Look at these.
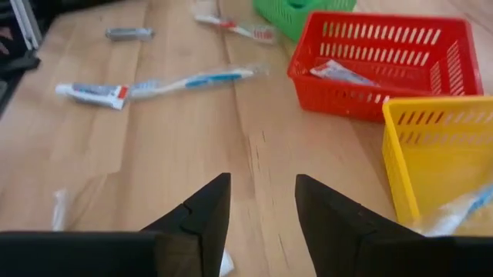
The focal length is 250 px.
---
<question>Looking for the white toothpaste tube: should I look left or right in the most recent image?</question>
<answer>left</answer>
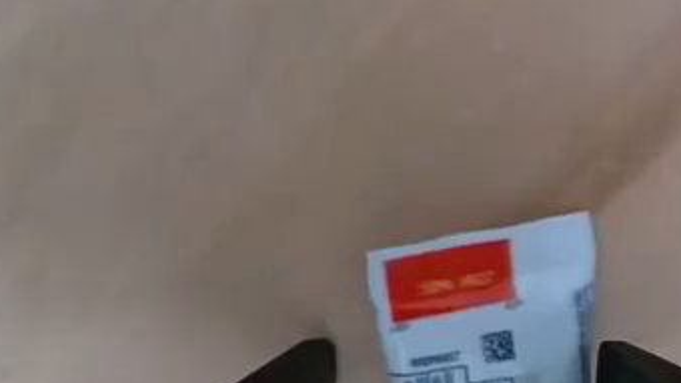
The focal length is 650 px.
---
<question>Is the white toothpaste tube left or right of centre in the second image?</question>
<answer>right</answer>
